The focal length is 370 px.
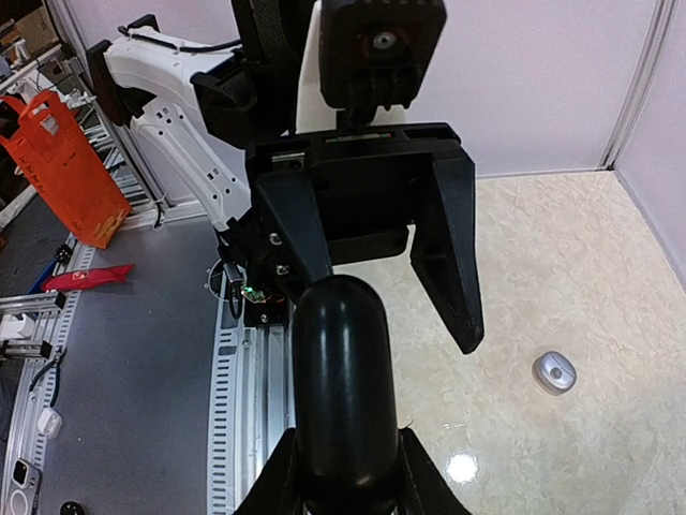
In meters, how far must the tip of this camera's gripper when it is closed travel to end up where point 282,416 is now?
0.399

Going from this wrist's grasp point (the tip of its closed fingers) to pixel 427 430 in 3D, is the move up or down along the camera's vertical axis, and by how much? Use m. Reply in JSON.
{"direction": "down", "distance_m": 0.169}

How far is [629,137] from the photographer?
61.9cm

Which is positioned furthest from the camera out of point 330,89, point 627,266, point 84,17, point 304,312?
point 627,266

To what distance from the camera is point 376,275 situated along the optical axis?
1.866ft

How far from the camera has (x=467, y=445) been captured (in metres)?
0.402

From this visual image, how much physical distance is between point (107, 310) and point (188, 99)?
0.491 m

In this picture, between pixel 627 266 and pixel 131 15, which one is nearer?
pixel 131 15

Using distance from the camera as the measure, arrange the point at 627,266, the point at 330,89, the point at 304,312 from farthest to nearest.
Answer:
the point at 627,266, the point at 330,89, the point at 304,312

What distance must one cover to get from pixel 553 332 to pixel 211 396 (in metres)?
0.508

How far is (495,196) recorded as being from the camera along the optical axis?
2.110ft

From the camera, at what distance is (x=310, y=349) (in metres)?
0.077

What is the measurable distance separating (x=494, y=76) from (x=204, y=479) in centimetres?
77.0

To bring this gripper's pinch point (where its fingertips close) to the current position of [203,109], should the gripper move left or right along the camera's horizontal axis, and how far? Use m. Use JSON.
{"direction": "left", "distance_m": 0.115}

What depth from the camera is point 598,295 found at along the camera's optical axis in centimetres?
49.7

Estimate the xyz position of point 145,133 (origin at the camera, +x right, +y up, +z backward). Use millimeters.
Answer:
(-247, 152, -391)

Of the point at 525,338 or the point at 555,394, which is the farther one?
the point at 525,338

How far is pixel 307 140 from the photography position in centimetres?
16.1

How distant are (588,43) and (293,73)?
0.618 m

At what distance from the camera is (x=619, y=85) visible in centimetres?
54.6

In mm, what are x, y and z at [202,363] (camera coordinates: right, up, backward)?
(-214, -160, -506)

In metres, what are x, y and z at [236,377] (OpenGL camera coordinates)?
(-0.155, -0.173, -0.490)

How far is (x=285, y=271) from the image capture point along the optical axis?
16.3 centimetres

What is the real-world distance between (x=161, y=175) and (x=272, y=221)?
25.44 inches

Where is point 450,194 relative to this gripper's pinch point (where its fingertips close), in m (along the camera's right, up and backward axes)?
(0.042, 0.078, -0.050)

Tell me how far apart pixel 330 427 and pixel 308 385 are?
1.0cm

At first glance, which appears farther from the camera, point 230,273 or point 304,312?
point 230,273
